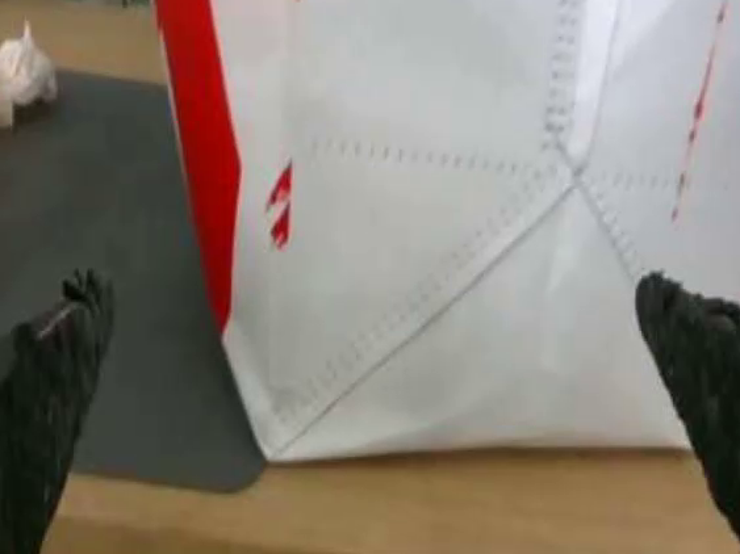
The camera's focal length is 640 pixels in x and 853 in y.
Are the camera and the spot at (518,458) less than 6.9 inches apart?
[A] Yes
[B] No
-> B
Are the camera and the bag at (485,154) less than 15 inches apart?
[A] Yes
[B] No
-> A
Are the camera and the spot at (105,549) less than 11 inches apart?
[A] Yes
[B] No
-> A
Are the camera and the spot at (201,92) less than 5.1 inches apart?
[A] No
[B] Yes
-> A
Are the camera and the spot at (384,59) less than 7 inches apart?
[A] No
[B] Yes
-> A
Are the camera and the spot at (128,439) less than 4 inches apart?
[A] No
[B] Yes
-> A
